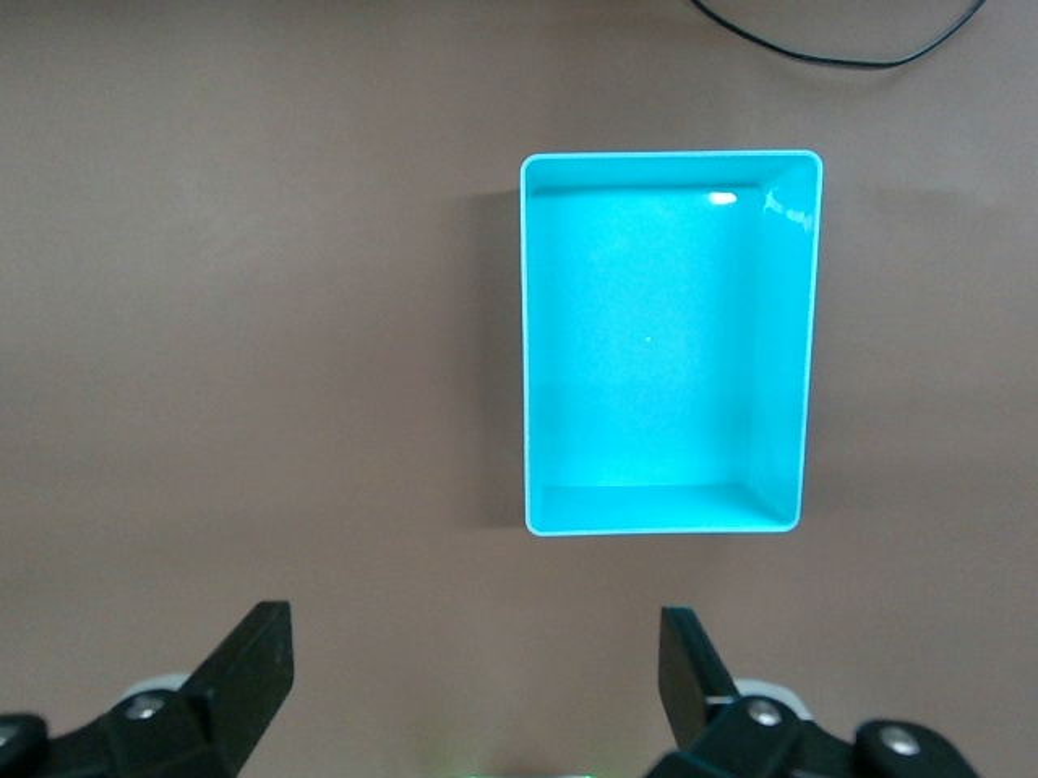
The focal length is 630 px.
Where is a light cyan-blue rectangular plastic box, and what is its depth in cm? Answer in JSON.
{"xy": [669, 263], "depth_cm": 60.7}
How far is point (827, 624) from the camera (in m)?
0.673
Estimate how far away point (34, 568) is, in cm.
66.5
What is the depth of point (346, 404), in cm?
63.3
